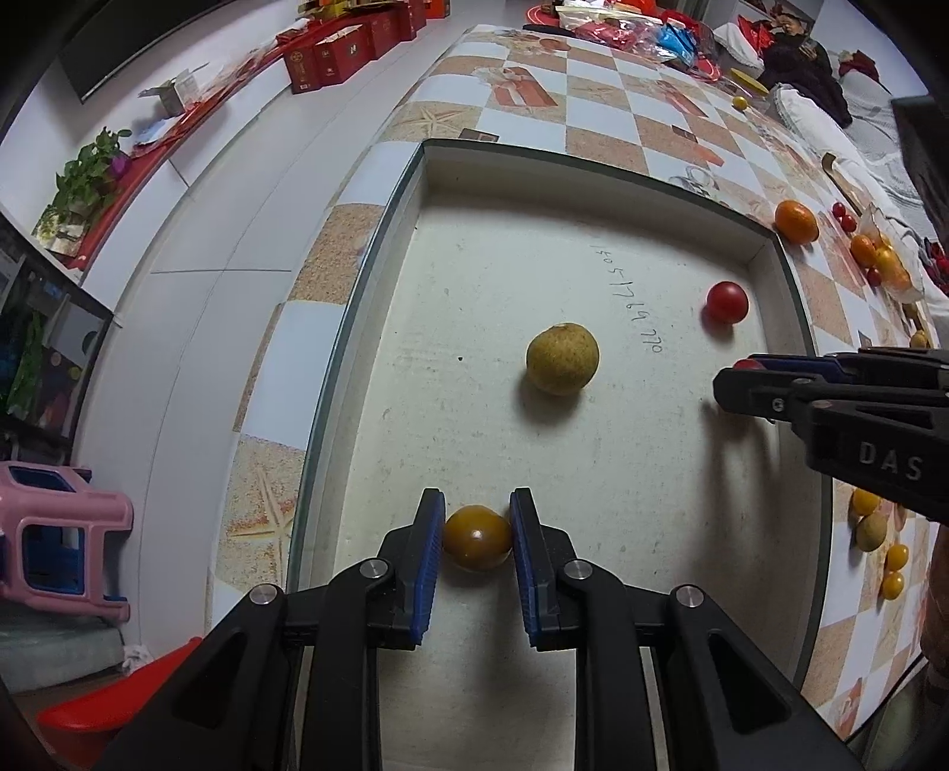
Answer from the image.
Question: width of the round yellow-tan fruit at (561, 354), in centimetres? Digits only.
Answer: 2.8

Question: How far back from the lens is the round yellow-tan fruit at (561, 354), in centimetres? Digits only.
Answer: 12.1

